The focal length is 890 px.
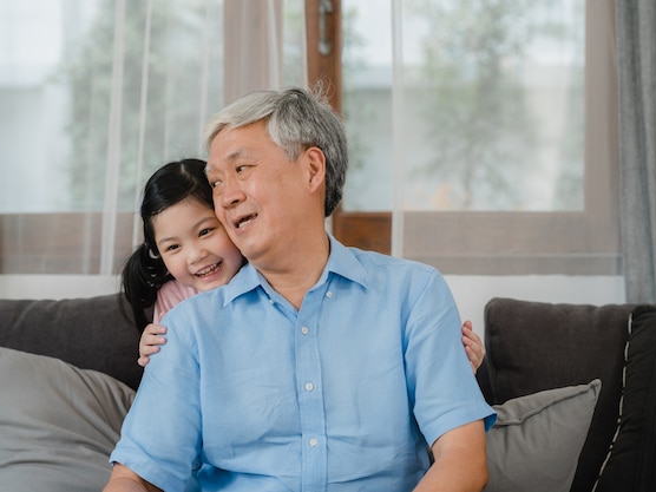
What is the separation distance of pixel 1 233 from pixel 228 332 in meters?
1.37

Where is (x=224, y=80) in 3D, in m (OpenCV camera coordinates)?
(-0.31, -0.49, 2.65)

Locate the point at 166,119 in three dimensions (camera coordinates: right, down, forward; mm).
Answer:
(-484, -379, 2682)

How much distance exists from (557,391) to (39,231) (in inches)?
64.1

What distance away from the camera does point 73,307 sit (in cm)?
229

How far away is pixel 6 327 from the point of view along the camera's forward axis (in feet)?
7.38

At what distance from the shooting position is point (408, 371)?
1.65 meters

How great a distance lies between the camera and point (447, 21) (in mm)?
2651

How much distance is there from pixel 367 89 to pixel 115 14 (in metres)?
0.80

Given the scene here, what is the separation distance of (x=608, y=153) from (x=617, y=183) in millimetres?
91

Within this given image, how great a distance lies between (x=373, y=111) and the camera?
9.10 ft

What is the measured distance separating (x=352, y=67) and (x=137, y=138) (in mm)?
693

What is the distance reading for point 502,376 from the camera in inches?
87.8

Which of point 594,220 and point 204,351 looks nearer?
point 204,351

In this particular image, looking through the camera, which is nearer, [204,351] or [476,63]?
[204,351]

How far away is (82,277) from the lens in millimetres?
2696

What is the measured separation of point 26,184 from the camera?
2.76 m

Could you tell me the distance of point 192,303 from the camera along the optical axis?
5.52ft

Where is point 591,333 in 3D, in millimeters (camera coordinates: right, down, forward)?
(654, 217, 2210)

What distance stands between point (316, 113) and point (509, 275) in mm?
1129
